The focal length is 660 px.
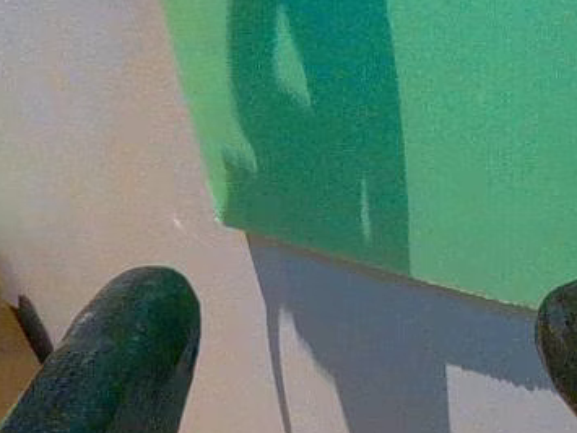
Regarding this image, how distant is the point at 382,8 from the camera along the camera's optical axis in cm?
23.2

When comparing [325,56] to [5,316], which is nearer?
[325,56]

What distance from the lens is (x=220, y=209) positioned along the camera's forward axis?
1.192 feet

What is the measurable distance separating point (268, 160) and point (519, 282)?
5.17 inches

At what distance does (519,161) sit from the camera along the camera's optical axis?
0.221 metres

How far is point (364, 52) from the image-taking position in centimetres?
24.5

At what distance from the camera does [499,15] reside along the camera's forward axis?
20.3 cm

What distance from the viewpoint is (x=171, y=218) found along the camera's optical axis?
16.91 inches

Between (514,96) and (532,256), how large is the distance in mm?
60

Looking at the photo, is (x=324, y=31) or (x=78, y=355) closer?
(x=78, y=355)

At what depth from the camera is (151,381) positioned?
3.04 inches

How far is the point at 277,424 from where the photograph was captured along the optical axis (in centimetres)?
48.2

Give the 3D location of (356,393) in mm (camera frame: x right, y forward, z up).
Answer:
(42, 390, -107)

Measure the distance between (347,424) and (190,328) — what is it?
0.345 m

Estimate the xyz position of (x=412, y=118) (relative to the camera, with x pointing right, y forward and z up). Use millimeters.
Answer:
(46, 245, 36)

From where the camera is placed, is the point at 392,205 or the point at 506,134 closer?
the point at 506,134

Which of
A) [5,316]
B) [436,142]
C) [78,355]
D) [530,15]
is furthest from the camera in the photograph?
[5,316]

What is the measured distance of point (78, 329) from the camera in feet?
0.263

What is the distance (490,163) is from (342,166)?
0.237 ft

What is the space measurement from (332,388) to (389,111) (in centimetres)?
21.4

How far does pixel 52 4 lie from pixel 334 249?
0.760 feet

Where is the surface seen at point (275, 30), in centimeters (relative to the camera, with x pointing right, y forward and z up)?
(-0.5, 27.2, 7.5)

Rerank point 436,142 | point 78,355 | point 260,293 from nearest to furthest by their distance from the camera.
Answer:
point 78,355, point 436,142, point 260,293
